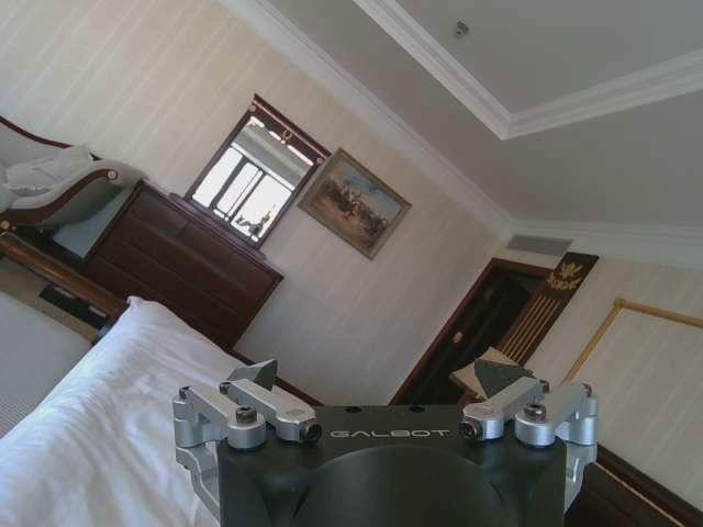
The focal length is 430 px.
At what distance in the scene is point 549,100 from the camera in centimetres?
245.7

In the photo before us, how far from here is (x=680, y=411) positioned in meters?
1.97

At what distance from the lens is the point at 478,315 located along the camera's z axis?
3.99 meters

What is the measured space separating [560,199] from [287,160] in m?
2.10

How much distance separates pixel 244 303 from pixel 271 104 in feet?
5.24

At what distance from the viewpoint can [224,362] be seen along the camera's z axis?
152.5cm

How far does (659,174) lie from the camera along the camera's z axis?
223.1cm

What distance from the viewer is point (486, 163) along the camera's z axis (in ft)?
11.09

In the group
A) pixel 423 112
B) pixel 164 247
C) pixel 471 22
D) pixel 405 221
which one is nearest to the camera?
pixel 471 22

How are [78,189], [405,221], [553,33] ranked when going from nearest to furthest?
[553,33] → [78,189] → [405,221]

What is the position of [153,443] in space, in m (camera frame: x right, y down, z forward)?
(-0.418, 0.362, 0.896)

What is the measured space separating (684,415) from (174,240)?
302.2 cm

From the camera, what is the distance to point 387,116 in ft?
11.92

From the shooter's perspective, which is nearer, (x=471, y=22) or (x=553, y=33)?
(x=553, y=33)

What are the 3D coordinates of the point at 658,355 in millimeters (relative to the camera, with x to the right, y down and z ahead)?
(1563, 441, 2203)

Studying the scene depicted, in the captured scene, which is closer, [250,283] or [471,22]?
[471,22]

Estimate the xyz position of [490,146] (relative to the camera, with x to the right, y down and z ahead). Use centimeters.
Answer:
(98.2, -88.4, 310.4)

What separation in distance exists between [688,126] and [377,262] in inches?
94.37

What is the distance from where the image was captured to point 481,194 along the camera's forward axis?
3.96 metres

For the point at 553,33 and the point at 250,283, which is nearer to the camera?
the point at 553,33

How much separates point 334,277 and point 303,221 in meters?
0.55

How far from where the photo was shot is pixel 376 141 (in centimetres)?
368.2

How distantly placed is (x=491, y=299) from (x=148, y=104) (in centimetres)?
326.9
